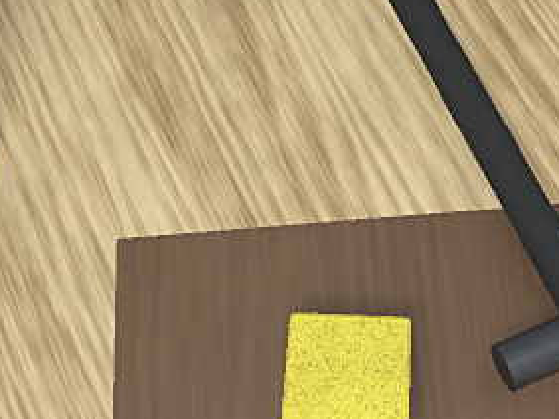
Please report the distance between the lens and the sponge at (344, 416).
0.528 m.
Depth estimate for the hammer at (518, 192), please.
0.580 m.
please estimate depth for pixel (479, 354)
0.568 m.
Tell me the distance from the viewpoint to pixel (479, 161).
0.601 m.
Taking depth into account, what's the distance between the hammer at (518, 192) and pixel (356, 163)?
0.099 m.
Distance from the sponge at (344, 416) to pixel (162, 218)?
0.166 m.
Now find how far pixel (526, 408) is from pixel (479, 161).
0.141 m.
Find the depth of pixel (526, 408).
0.553 m.
